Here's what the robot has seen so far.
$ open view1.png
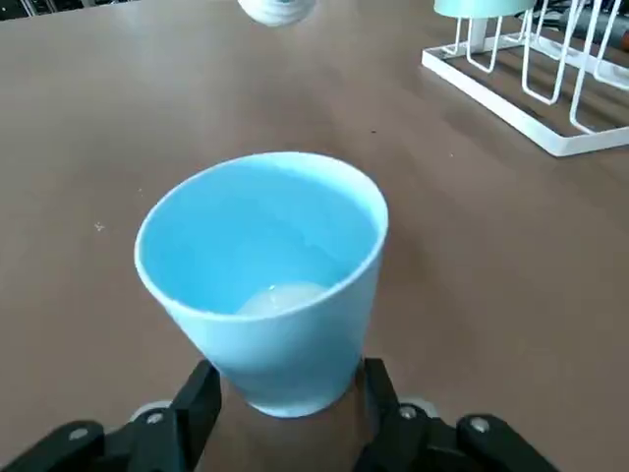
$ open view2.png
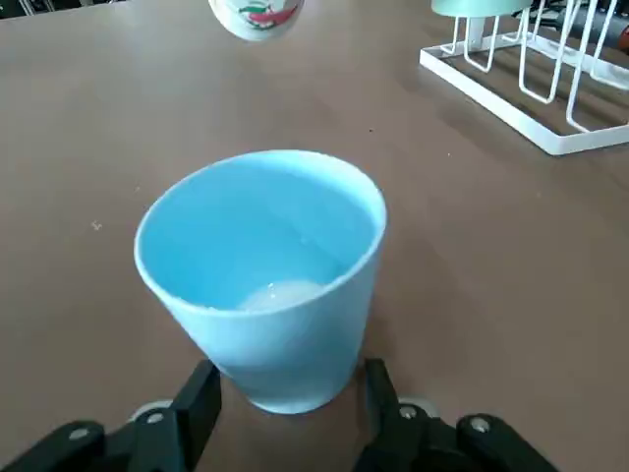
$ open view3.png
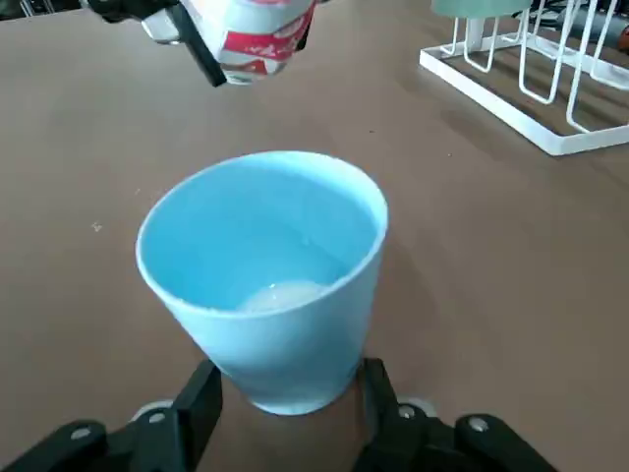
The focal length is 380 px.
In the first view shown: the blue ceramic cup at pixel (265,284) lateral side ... left
